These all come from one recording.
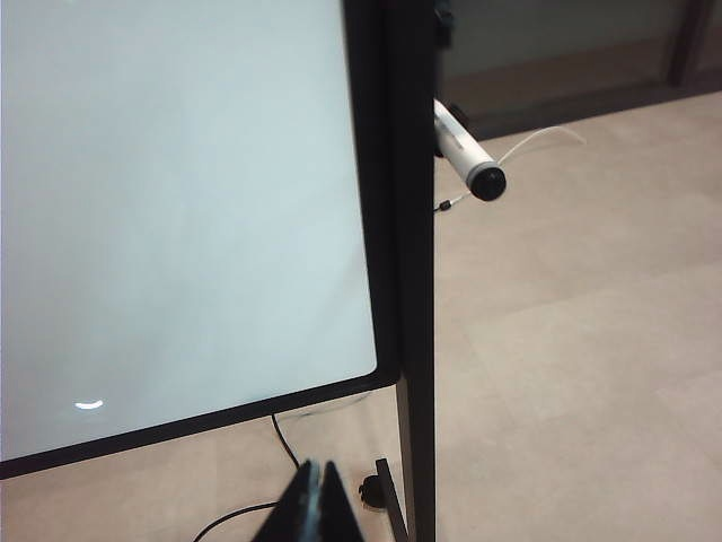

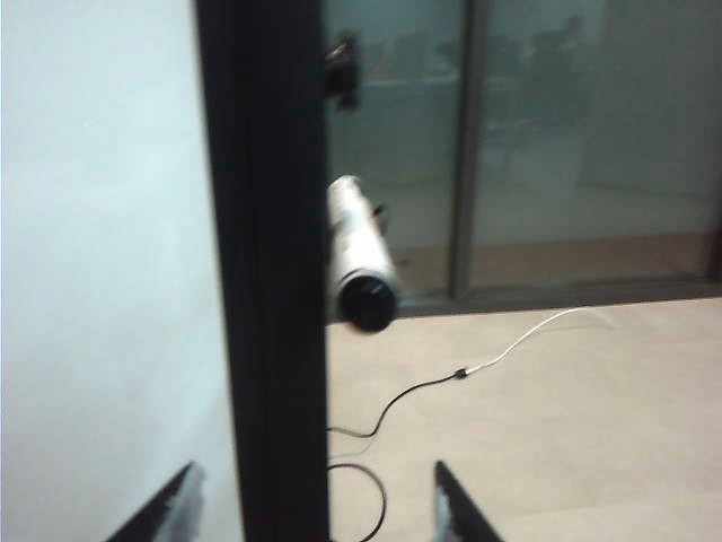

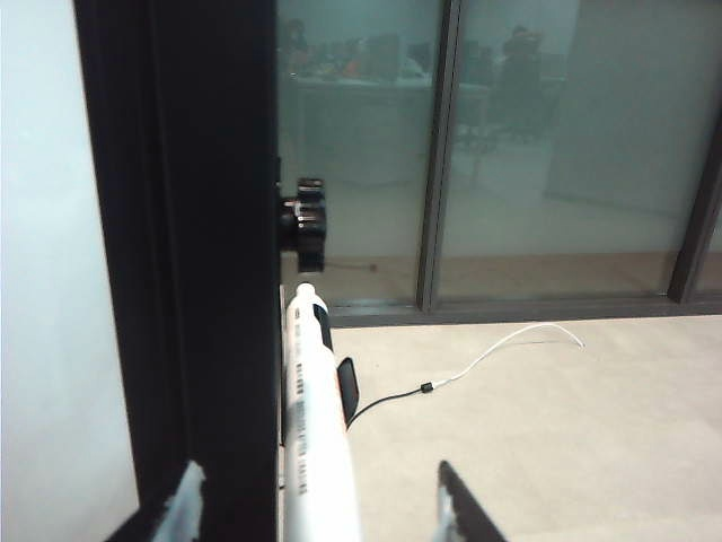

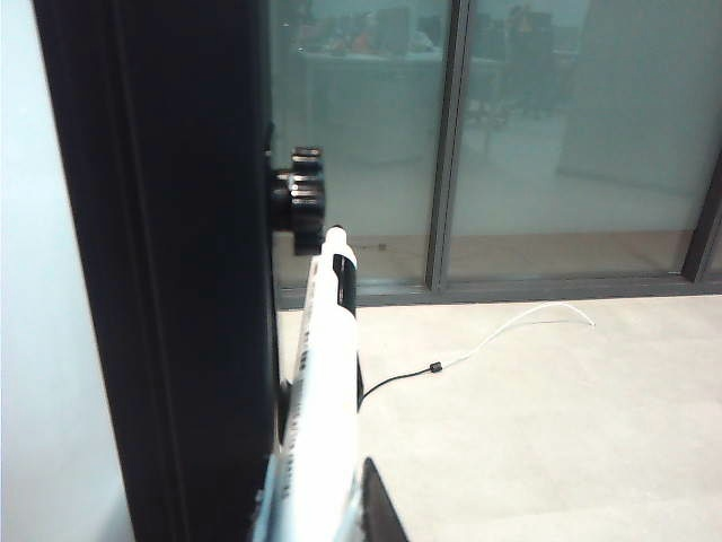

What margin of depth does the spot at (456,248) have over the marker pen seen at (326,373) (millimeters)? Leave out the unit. 1720
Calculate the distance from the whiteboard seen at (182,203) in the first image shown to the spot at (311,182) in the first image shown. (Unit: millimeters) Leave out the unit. 64
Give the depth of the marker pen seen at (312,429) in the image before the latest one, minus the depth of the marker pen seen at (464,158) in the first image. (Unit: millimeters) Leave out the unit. -107
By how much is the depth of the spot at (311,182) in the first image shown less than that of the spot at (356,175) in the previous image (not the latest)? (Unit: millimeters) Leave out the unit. 1424
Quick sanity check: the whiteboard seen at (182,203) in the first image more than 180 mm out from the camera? yes
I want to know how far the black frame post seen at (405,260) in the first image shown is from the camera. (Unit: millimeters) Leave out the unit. 289
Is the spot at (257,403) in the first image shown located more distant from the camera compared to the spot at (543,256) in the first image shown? no
